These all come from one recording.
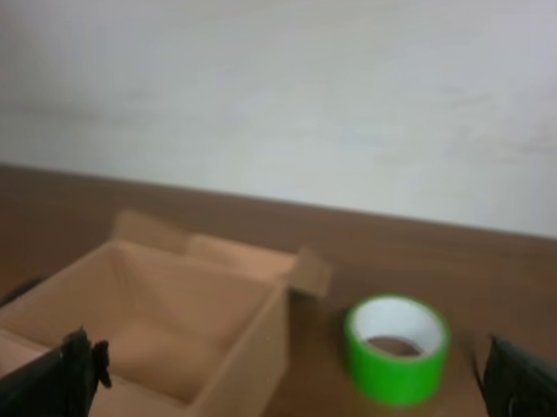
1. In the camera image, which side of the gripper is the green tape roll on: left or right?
right
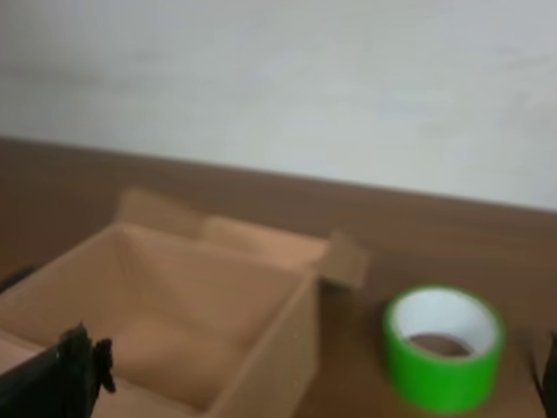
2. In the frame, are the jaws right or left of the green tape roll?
left
